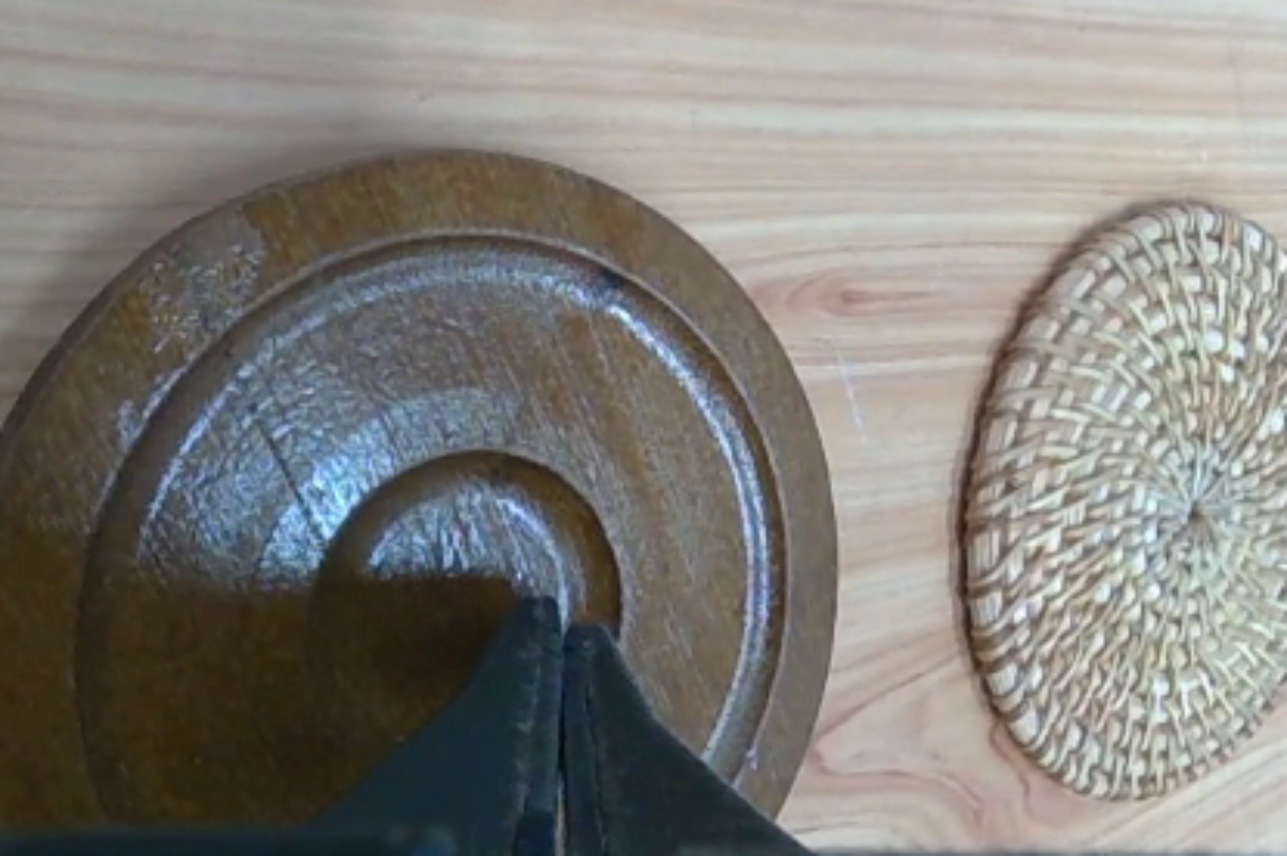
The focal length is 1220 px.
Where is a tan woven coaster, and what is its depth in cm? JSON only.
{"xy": [1155, 497], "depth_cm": 21.0}
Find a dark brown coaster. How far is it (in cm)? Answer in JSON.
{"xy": [410, 389], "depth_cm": 13.4}
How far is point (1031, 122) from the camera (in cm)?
19.2
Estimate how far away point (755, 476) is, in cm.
15.6
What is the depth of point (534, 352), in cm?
13.9
